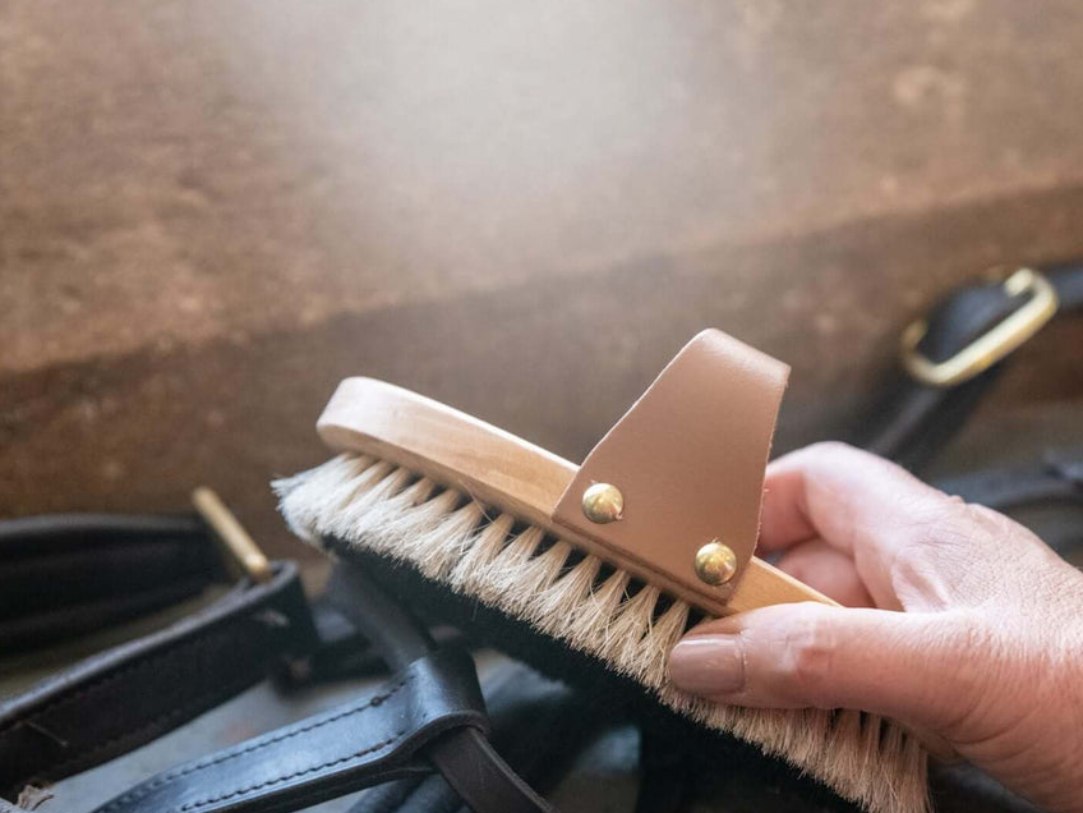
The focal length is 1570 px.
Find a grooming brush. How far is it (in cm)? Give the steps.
Location: (597, 545)
Endpoints: (323, 414), (922, 751)
Apparent span = √((922 − 323)² + (751 − 414)²) = 687 px
Real span ≈ 17.5 cm
Distance from the camera = focal length × real span ÷ apparent span = 1570 × 17.5 ÷ 687 = 40.0 cm
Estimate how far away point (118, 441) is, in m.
0.55
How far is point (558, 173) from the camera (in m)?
0.57
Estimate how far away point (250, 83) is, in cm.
55.3
